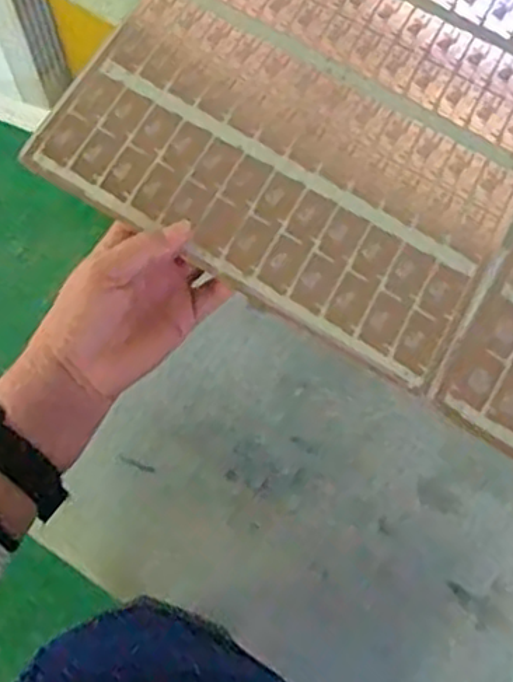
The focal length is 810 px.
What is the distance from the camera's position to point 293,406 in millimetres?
994

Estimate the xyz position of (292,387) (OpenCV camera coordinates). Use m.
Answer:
(0.041, 0.048, 0.995)

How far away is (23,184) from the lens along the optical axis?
1.513 m

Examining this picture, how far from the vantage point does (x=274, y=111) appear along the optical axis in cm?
54.0

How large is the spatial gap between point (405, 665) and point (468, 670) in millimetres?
66

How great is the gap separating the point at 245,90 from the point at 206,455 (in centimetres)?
53.1

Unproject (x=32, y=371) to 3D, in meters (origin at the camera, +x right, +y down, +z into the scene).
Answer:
(-0.135, 0.016, 0.498)

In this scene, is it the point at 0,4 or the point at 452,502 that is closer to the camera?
the point at 452,502

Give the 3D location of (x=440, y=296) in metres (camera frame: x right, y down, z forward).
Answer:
(0.116, -0.031, 0.521)

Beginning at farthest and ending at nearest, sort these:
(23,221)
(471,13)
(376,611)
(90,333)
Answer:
(23,221) > (376,611) > (471,13) > (90,333)

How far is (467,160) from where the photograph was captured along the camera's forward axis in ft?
1.780

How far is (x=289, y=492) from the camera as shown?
980mm

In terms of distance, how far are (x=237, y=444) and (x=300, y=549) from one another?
12.9 cm

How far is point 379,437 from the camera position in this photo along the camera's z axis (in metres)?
0.986

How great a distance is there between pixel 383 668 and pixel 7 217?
101.6 cm

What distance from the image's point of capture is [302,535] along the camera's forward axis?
0.972 meters

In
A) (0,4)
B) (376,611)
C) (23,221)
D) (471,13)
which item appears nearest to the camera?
(471,13)

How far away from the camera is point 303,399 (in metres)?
0.995

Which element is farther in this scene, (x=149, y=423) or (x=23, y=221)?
(x=23, y=221)

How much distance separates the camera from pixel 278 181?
20.83 inches

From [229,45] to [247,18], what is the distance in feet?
0.088

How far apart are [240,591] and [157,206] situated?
0.558 meters
